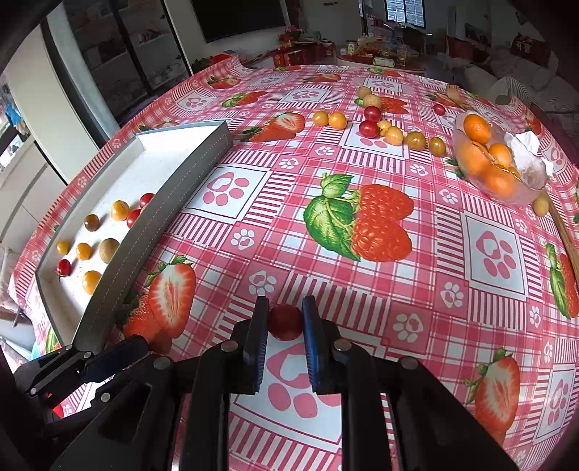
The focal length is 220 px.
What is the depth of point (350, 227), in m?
0.155
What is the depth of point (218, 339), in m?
0.128
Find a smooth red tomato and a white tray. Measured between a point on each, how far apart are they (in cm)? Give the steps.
Smooth red tomato: at (285, 321), depth ~ 11.4 cm
White tray: at (152, 232), depth ~ 17.0 cm
Difference in the image plane ~ 12.7 cm
Depth difference = 17.0 - 11.4 = 5.6 cm
Distance = sqrt(difference in the image plane**2 + depth difference**2) = sqrt(12.7**2 + 5.6**2) = 13.9 cm
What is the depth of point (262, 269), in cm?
15.0
